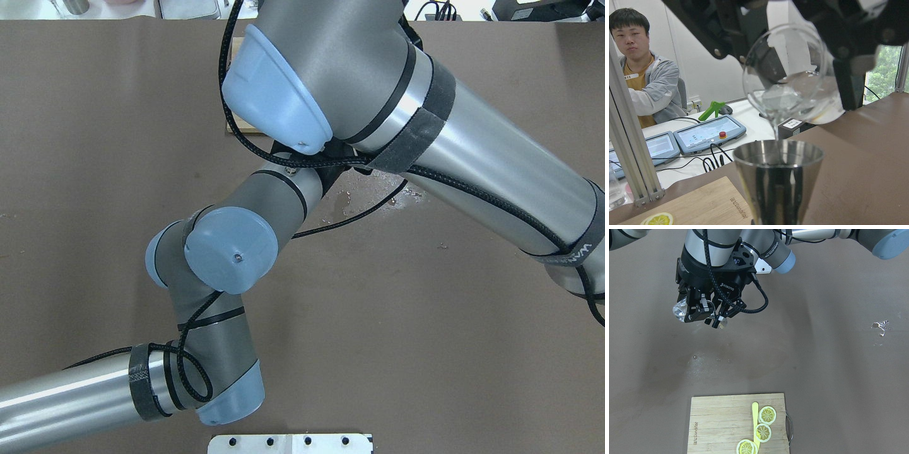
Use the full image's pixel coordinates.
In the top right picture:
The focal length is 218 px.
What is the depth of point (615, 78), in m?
0.428
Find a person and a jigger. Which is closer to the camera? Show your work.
Person: at (644, 89), depth ≈ 112.4 cm
Jigger: at (777, 183), depth ≈ 9.6 cm
Comparison: 9.6 < 112.4
Closer: jigger
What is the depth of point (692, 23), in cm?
13.7
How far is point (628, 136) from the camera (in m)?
0.474
